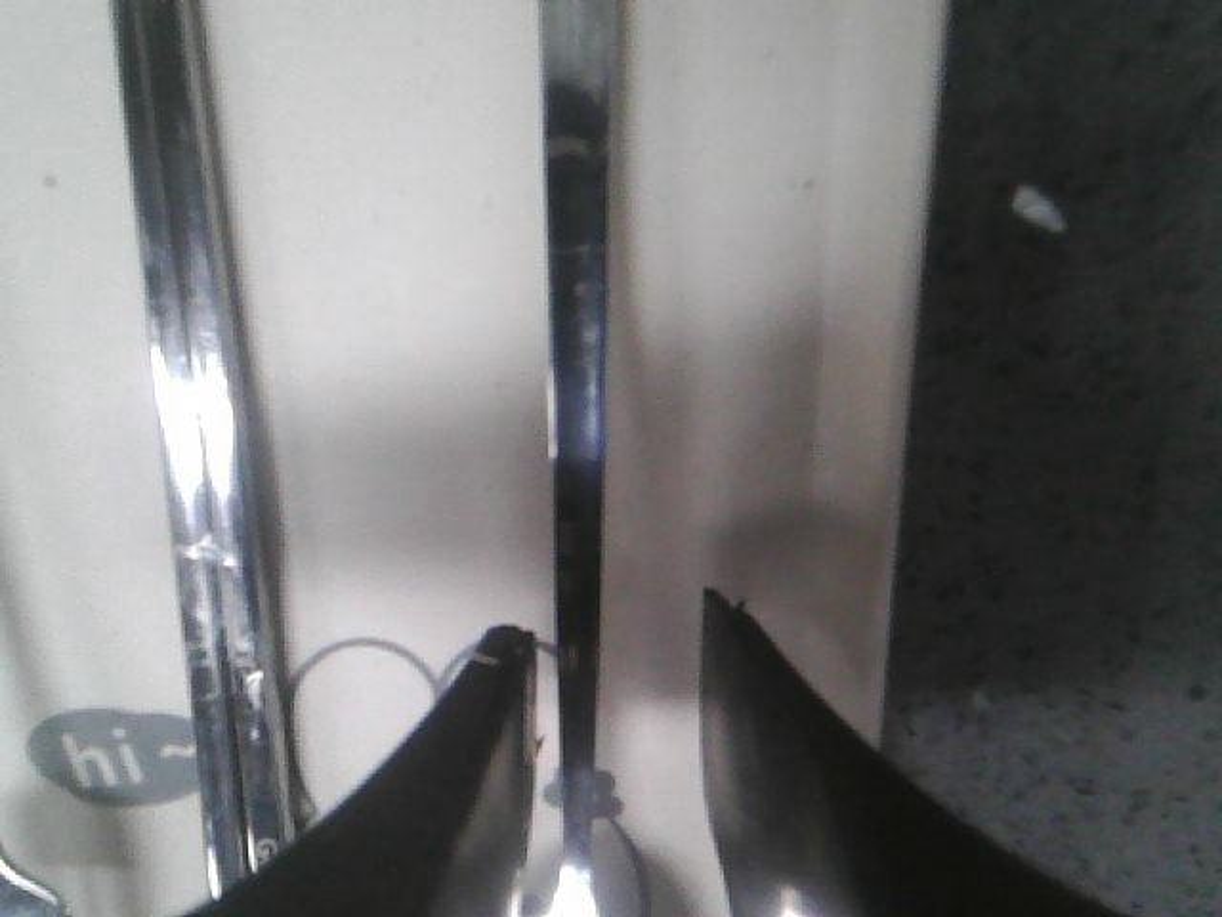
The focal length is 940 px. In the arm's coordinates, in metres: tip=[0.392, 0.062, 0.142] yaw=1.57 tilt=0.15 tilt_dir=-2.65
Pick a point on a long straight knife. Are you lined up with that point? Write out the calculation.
Long straight knife: pixel (159, 33)
Going straight down, the gripper lands at: (636, 628)
Offset right in the image ≈ -0.053 m
Offset up in the image ≈ 0.079 m
Image right, in the arm's axes = (cos(yaw), sin(yaw)) = (cos(1.57), sin(1.57)) = (0.001, 1.000)
Image up, in the arm's axes = (-sin(yaw), cos(yaw)) = (-1.000, 0.001)
Move = offset right × image right + offset up × image up = -0.053 × (0.001, 1.000) + 0.079 × (-1.000, 0.001) = (-0.079, -0.053) m
Goal = tip + move = (0.392, 0.062) + (-0.079, -0.053) = (0.313, 0.009) m
Length of the move = √((-0.079)² + (-0.053)²) = 0.095 m
Lined up (within 0.02 m)? 0.095 ≥ 0.02, so no
